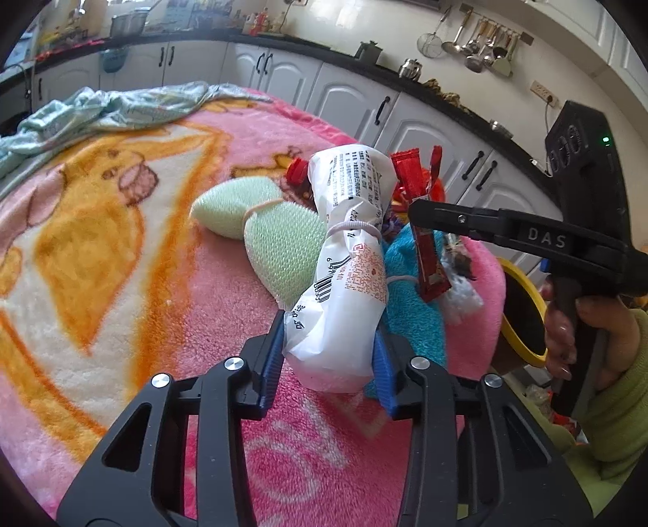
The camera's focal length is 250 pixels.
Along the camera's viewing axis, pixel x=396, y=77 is 71 cm out.
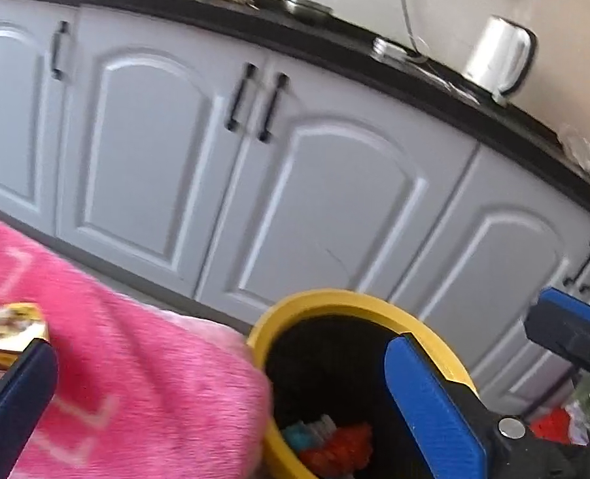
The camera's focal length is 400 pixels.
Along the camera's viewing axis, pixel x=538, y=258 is 74 cm out.
